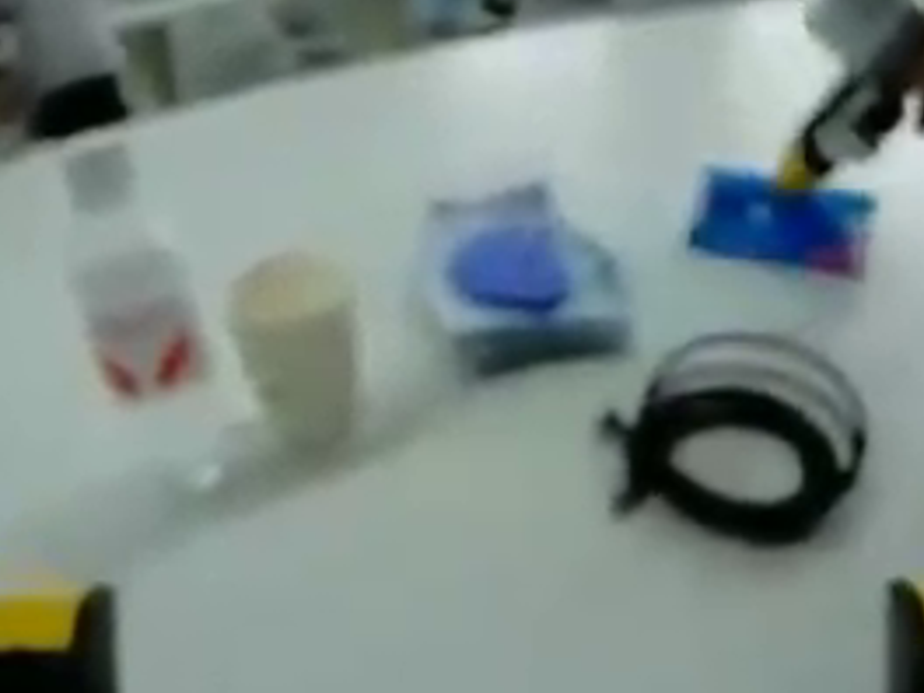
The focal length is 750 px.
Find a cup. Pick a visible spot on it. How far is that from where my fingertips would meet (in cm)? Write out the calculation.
Where the fingertips would meet: pixel (476, 568), depth ~ 12.4 cm
Cup: pixel (288, 302), depth ~ 34.7 cm
Ahead = object depth - fingertip depth = 34.7 - 12.4 = 22.3 cm
Right of the fingertips ~ -9.4 cm
Down from the fingertips ~ -4.0 cm
Total distance = sqrt(ahead**2 + right**2 + down**2) = sqrt(22.3**2 + (-9.4)**2 + (-4.0)**2) = 24.5 cm
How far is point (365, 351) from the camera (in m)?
0.447
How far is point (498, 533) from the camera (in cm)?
31.3
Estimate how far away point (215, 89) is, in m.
3.010
